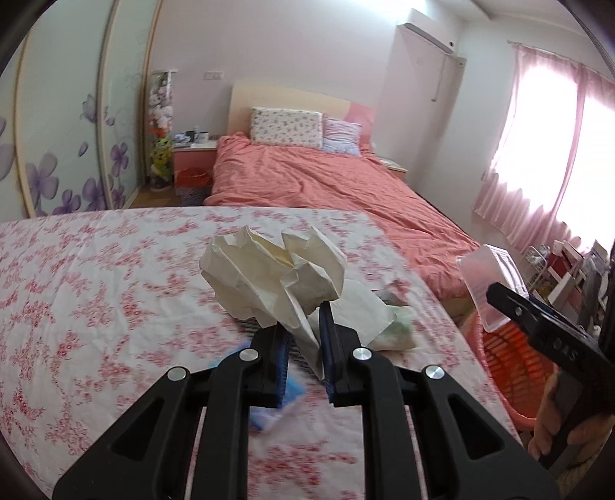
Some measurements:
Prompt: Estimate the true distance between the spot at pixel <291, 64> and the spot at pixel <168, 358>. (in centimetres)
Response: About 249.4 centimetres

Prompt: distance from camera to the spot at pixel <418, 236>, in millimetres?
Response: About 1085 millimetres

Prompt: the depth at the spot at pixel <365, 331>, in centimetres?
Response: About 13.0 centimetres

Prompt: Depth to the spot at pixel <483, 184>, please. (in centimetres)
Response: About 202.1 centimetres

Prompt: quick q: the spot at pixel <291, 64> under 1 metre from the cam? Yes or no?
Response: No

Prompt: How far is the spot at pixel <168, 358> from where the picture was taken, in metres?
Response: About 0.185 metres

